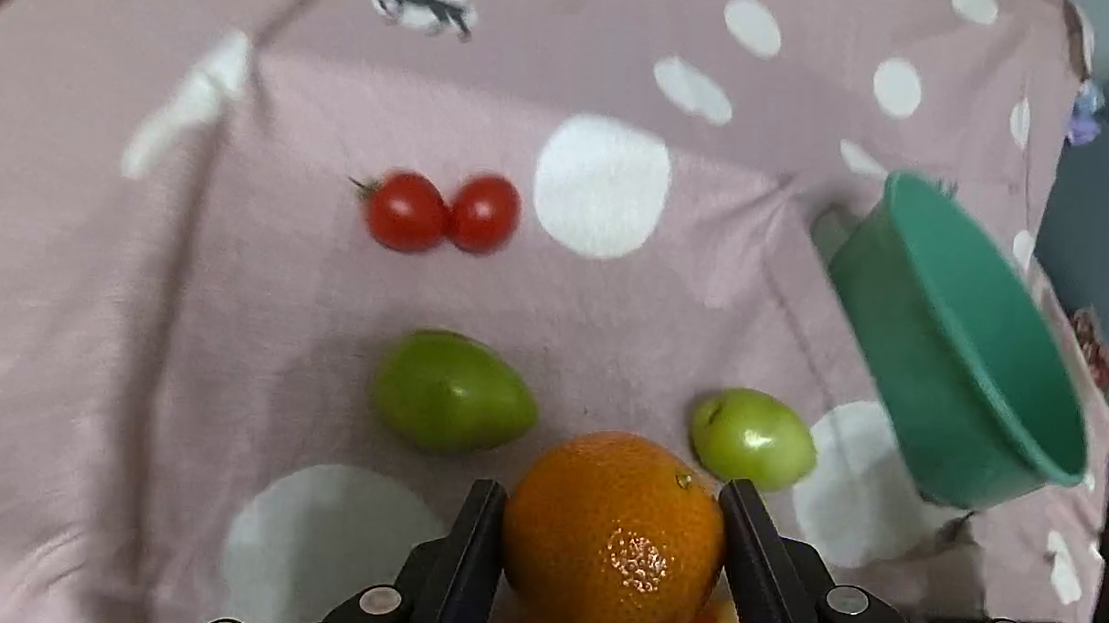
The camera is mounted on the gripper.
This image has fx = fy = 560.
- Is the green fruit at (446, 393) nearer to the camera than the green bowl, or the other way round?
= green fruit
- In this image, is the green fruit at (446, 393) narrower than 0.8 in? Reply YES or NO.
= NO
